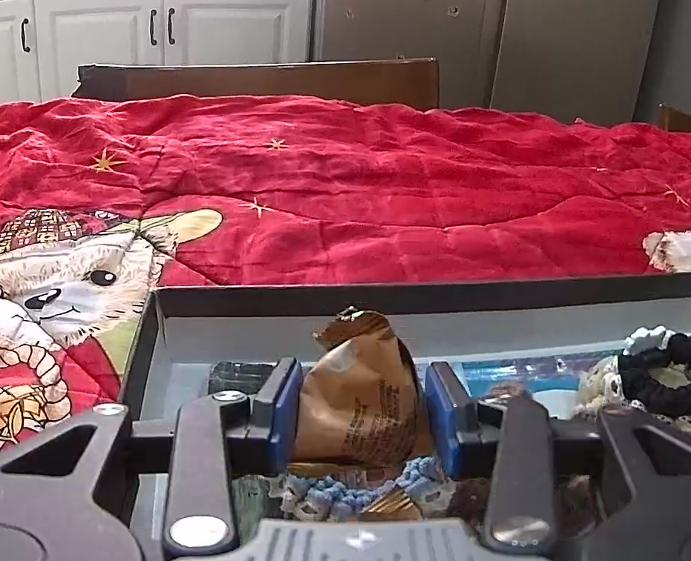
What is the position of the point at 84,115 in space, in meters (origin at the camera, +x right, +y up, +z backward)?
(-0.238, 0.145, -0.446)

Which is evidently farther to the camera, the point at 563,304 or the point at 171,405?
the point at 563,304

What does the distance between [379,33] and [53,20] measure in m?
1.04

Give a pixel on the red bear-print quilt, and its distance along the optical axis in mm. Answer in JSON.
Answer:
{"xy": [341, 184], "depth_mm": 380}

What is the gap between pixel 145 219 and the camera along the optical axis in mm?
330

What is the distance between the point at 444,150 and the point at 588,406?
289mm

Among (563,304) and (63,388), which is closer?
(63,388)

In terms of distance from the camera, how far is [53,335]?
0.776 ft

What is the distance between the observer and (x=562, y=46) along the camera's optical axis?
1265 mm

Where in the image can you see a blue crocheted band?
[348,485]

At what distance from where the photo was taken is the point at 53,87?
1.54 m

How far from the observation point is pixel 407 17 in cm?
121.2

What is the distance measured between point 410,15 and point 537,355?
1.18 metres

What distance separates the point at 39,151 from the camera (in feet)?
1.25

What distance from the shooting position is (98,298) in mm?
261

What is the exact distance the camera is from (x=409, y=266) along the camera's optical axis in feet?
1.00

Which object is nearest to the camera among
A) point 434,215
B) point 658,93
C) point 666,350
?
point 666,350

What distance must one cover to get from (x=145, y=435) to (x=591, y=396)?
0.18 m

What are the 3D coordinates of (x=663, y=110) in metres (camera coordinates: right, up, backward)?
(0.425, 0.222, -0.626)
